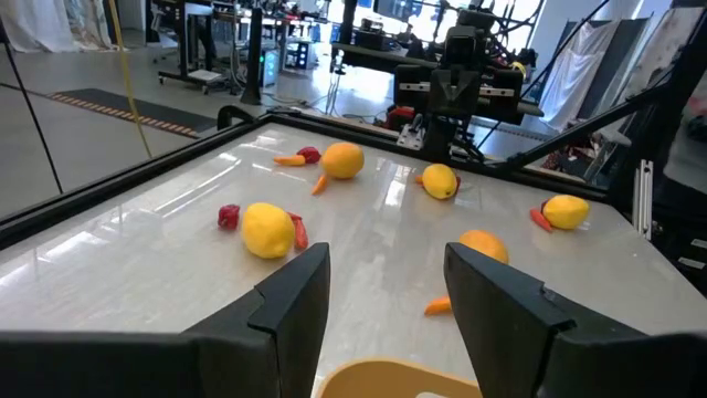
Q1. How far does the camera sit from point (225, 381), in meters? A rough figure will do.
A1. Roughly 0.04m from the viewpoint.

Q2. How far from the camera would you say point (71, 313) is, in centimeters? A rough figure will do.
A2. Somewhere near 27cm.

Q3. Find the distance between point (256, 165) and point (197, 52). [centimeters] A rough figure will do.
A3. I get 402cm.

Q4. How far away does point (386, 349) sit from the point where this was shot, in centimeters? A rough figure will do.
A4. Estimated at 29cm.

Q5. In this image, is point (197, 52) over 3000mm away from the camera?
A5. yes

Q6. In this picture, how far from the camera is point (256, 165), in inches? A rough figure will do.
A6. I'd estimate 22in.

